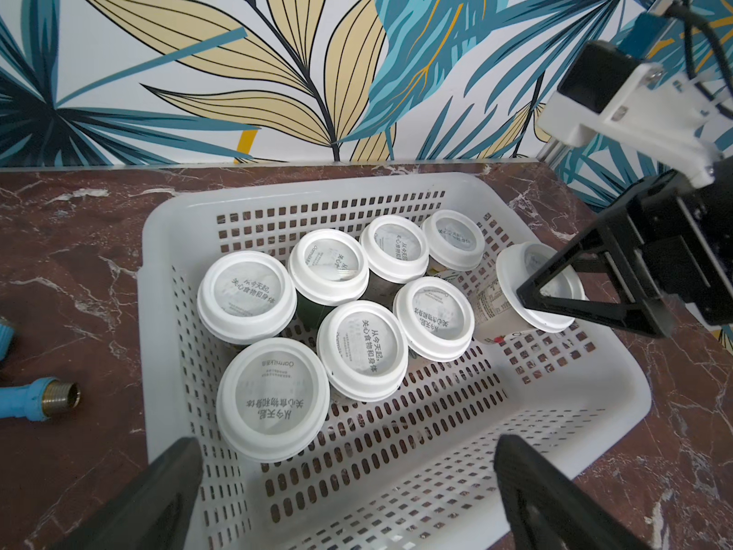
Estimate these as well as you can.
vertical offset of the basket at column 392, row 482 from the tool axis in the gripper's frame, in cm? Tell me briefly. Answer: Target offset 16.8 centimeters down.
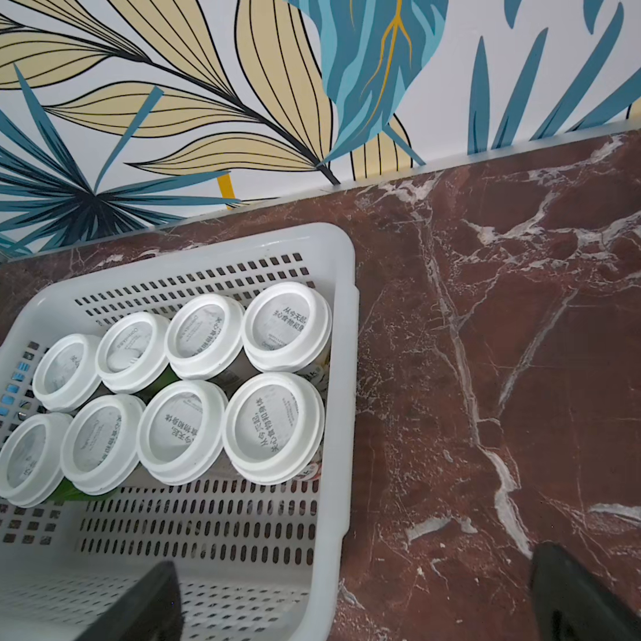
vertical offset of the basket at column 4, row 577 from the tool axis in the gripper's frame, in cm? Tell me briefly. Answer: Target offset 21.6 centimeters down.
